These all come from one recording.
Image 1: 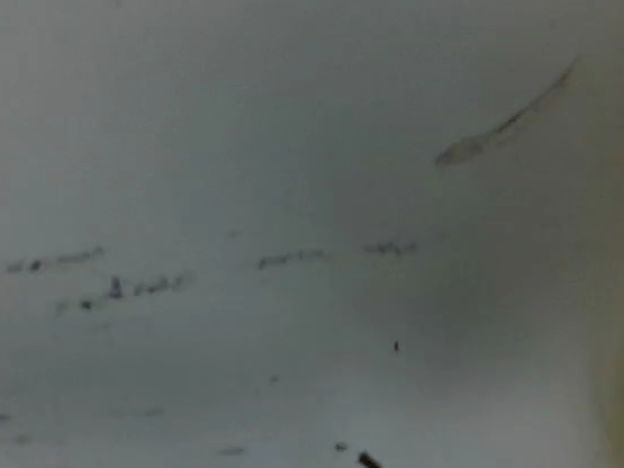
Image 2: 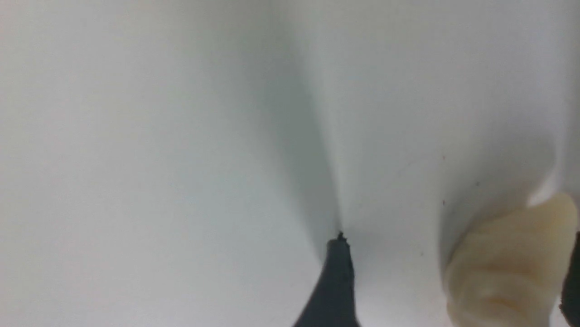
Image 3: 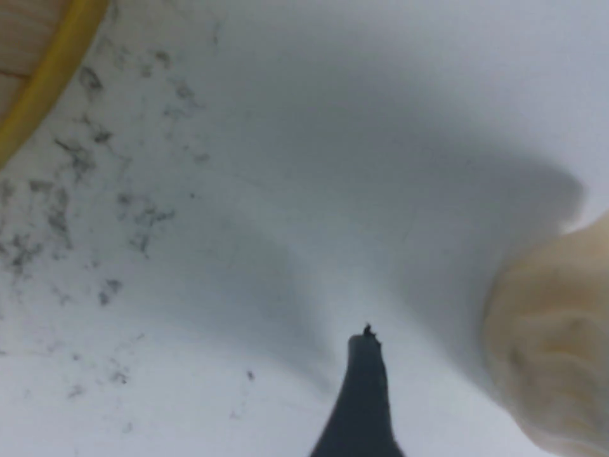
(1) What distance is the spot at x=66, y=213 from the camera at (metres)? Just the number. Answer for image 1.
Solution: 0.151
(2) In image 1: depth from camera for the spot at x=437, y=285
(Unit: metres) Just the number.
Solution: 0.159
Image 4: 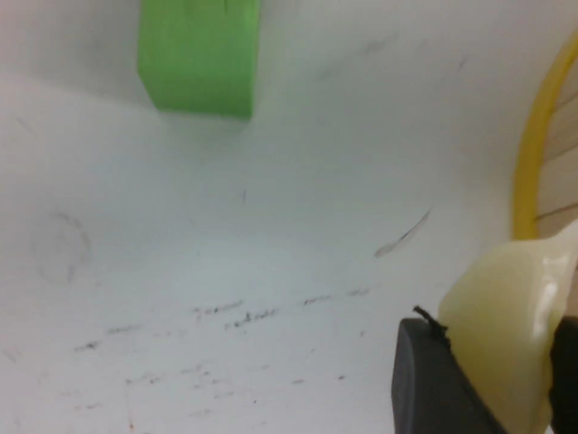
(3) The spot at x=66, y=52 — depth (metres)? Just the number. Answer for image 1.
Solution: 0.153
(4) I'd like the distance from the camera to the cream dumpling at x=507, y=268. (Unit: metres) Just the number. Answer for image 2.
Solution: 0.115
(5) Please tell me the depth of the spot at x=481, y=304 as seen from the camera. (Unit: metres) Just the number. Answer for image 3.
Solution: 0.134
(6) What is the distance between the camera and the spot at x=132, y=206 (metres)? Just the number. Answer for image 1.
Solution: 0.153
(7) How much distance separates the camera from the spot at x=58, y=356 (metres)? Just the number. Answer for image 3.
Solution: 0.131
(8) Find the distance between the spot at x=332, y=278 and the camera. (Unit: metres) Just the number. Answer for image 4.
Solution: 0.193
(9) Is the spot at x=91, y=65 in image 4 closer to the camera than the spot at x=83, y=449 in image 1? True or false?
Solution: false
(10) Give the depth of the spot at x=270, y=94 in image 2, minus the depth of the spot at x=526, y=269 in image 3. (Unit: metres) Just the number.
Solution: -0.020
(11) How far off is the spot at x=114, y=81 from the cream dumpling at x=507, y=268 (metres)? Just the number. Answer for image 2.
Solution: 0.118
